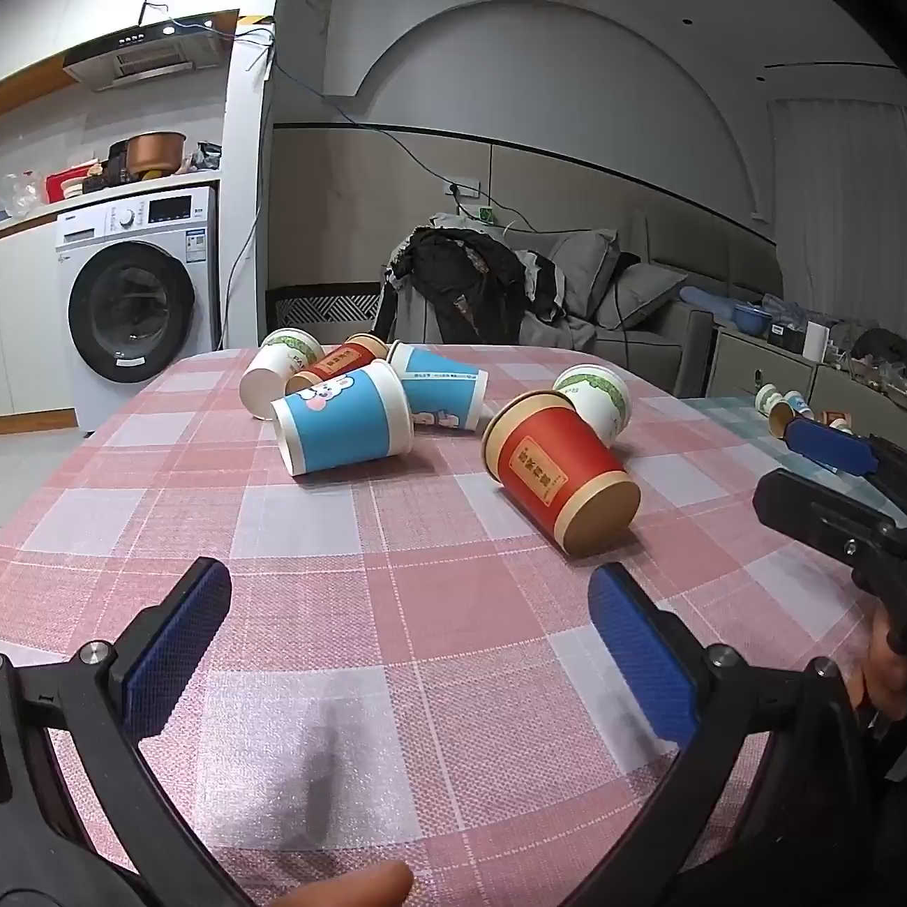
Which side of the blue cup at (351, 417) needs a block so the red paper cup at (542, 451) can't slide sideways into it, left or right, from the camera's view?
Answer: right
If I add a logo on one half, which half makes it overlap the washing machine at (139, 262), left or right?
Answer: left
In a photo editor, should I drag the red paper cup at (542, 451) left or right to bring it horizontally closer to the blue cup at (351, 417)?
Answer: left
